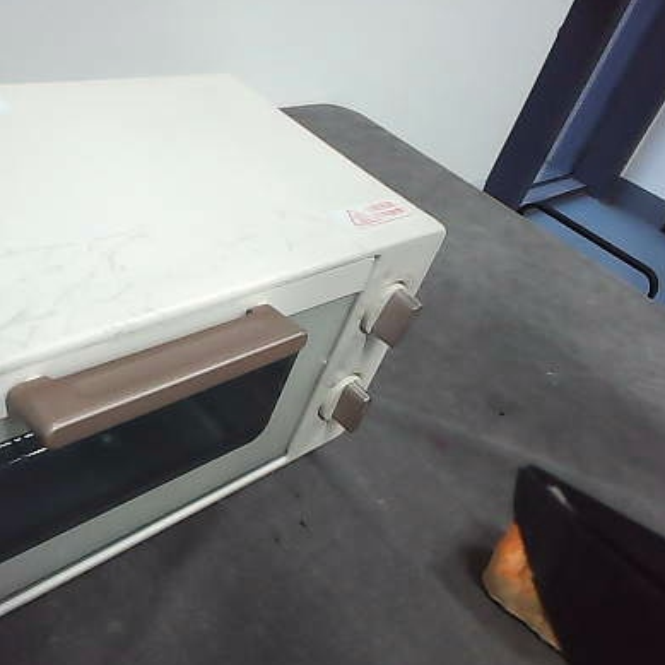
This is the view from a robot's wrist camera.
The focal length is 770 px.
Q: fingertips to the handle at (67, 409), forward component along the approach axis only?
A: About 5.6in
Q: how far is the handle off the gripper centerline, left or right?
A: Left: 2.3in
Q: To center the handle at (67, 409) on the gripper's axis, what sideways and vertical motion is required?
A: Left: 2.3in, down: 2.4in
